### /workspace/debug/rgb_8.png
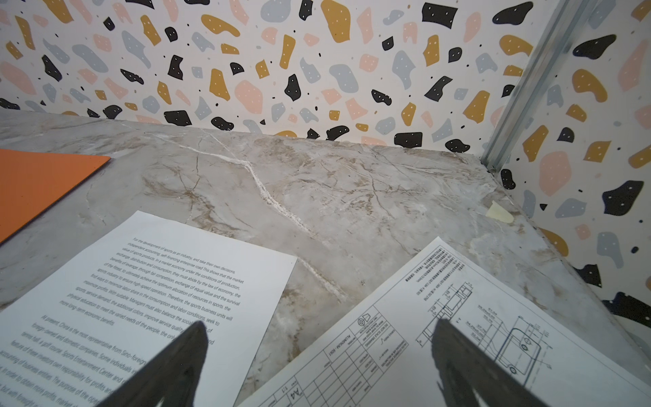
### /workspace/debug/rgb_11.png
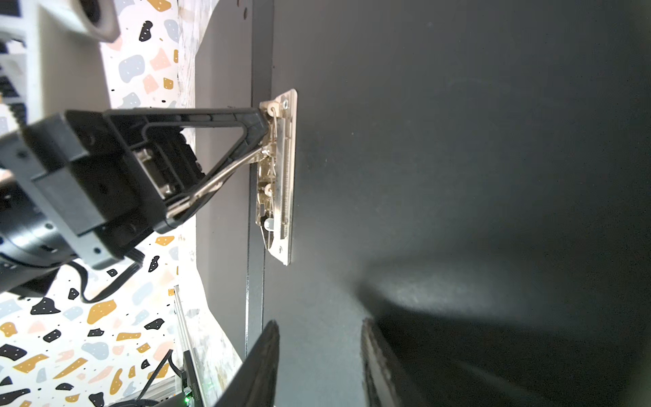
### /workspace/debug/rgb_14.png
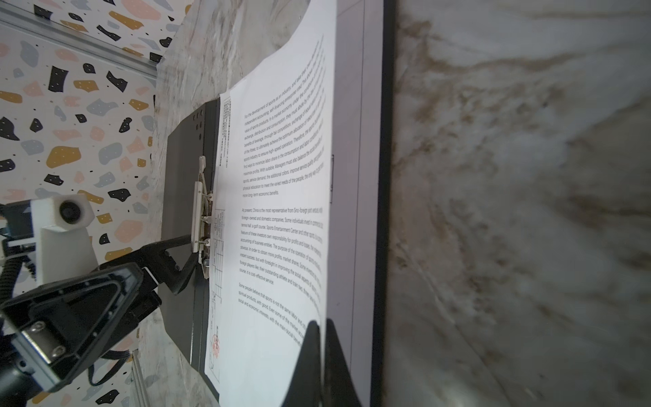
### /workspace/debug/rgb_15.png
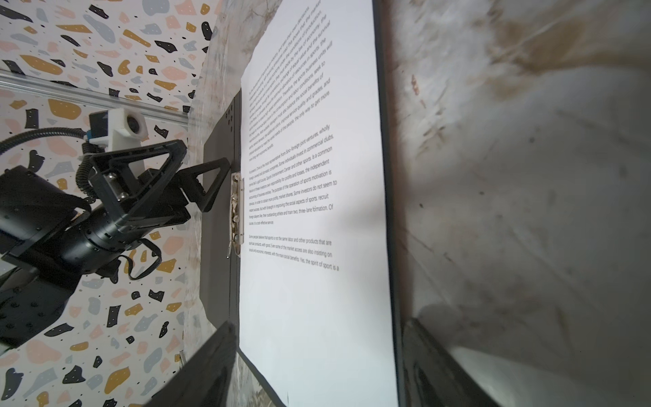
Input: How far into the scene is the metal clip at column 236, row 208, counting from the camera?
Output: about 28.6 centimetres
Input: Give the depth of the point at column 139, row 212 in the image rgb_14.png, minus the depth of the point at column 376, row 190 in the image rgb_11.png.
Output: 53.8 centimetres
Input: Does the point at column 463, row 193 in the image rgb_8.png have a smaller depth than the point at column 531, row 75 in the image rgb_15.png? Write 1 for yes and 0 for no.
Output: 0
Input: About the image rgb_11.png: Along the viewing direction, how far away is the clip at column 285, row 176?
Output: about 14.3 centimetres
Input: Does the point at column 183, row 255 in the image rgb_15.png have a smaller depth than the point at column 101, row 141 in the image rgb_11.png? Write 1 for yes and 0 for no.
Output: 0
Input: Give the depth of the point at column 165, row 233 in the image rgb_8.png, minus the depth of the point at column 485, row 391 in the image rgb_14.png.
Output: 17.4 centimetres
